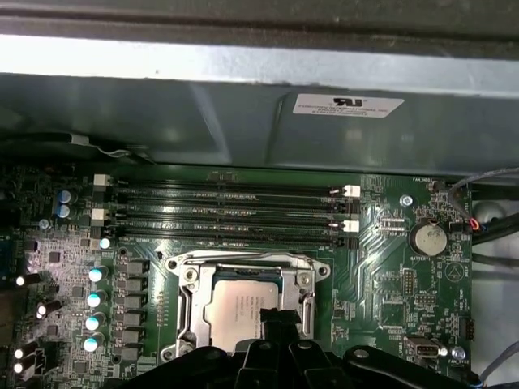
Operator: Where in the image do you see the cpu cover, and how far from the camera (in centimetres)?
Robot: (244, 262), 19.9 cm
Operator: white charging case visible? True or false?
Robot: false
Operator: how wide the coin battery is in centimetres?
Robot: approximately 2.2 cm
